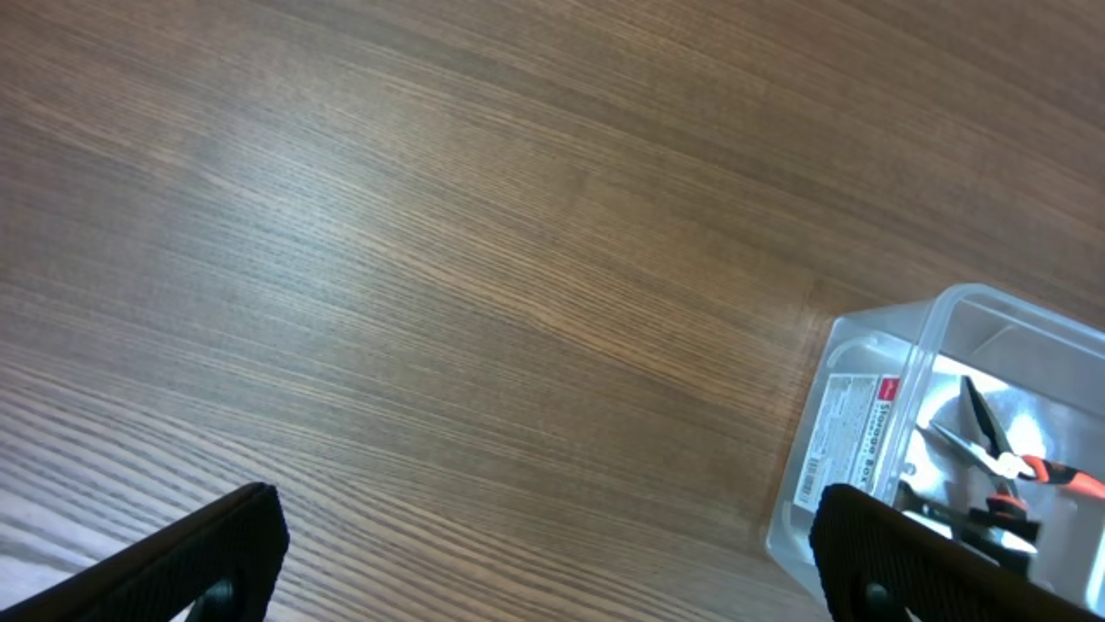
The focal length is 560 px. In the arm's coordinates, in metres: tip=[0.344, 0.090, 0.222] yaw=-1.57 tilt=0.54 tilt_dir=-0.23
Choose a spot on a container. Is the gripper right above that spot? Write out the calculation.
Container: at (903, 348)
Going straight down, the gripper lands at: (496, 395)
Offset right in the image: about 0.198 m
Offset up in the image: about 0.030 m
Image right, in the arm's axes = (cos(yaw), sin(yaw)) = (cos(-1.57), sin(-1.57)) = (0.001, -1.000)
Image up, in the arm's axes = (-sin(yaw), cos(yaw)) = (1.000, 0.001)
Move = offset right * image right + offset up * image up = 0.198 * (0.001, -1.000) + 0.030 * (1.000, 0.001) = (0.030, -0.198) m
New position = tip + move = (0.344, 0.090) + (0.030, -0.198) = (0.374, -0.108) m
Length of the move = sqrt(0.030^2 + (-0.198)^2) = 0.200 m
Lined up (within 0.02 m)? 0.200 >= 0.02, so no
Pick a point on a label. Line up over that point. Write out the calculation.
Label: at (853, 413)
Going straight down, the gripper lands at: (496, 395)
Offset right in the image: about 0.189 m
Offset up in the image: about -0.006 m
Image right, in the arm's axes = (cos(yaw), sin(yaw)) = (cos(-1.57), sin(-1.57)) = (0.001, -1.000)
Image up, in the arm's axes = (-sin(yaw), cos(yaw)) = (1.000, 0.001)
Move = offset right * image right + offset up * image up = 0.189 * (0.001, -1.000) + (-0.006) * (1.000, 0.001) = (-0.006, -0.189) m
New position = tip + move = (0.344, 0.090) + (-0.006, -0.189) = (0.338, -0.099) m
Length of the move = sqrt((-0.006)^2 + (-0.189)^2) = 0.189 m
Lined up before the move (within 0.02 m)? 0.189 >= 0.02, so no
